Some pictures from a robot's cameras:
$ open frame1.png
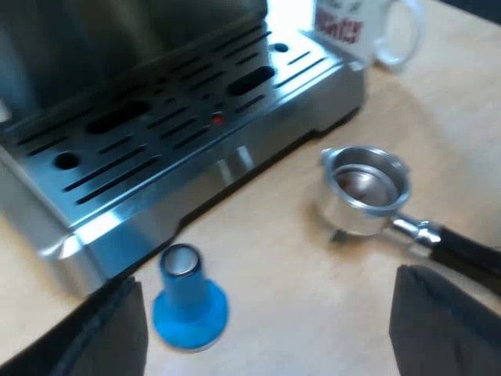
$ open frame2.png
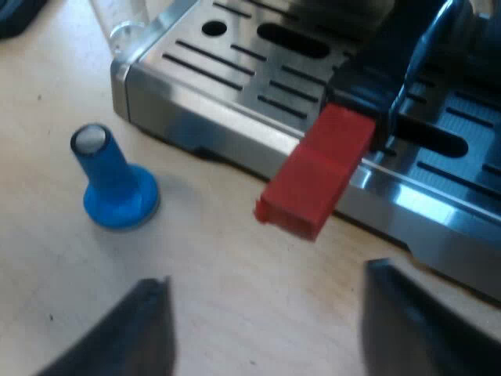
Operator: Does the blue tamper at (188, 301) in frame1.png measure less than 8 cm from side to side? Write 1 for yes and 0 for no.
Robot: 1
